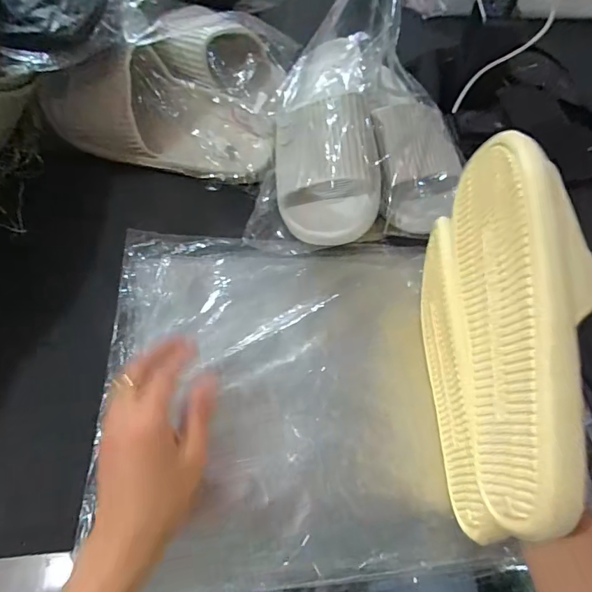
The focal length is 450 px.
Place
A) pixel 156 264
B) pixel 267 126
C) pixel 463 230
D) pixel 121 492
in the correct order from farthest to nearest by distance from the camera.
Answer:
pixel 267 126 > pixel 156 264 > pixel 463 230 > pixel 121 492

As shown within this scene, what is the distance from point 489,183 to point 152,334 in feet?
1.006

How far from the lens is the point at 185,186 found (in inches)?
20.43

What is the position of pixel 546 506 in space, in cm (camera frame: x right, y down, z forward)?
(12.9, 10.8, 23.1)

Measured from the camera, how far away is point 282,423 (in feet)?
1.263

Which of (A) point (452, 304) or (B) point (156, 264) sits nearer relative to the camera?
(A) point (452, 304)

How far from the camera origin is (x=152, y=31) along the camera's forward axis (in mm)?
498

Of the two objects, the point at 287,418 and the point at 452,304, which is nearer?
the point at 452,304

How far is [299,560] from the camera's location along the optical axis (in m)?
0.339

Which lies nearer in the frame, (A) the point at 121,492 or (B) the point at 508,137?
(A) the point at 121,492

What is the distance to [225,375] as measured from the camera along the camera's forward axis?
0.402m

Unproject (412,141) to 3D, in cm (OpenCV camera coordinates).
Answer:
(12.5, -16.5, 47.9)

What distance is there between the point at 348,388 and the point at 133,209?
30.8 cm

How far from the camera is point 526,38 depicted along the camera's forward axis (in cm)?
50.9

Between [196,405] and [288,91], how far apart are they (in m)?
0.376

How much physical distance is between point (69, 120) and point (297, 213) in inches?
11.67

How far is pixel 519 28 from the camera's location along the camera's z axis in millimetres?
508

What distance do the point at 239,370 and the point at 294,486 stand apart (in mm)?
108

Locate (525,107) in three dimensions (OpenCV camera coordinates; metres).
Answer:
(0.321, -0.264, 0.628)

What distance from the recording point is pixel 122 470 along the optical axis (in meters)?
0.270

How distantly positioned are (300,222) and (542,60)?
1.493ft

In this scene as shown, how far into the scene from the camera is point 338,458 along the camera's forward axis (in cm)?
37.5

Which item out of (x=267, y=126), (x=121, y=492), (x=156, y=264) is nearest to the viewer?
(x=121, y=492)
